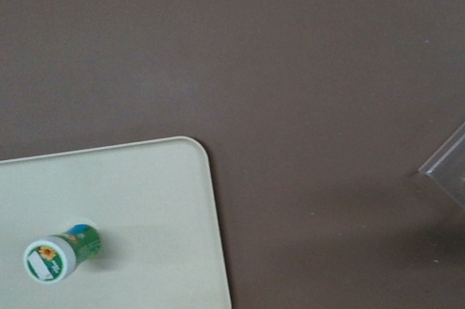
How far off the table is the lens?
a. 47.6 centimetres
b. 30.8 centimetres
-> a
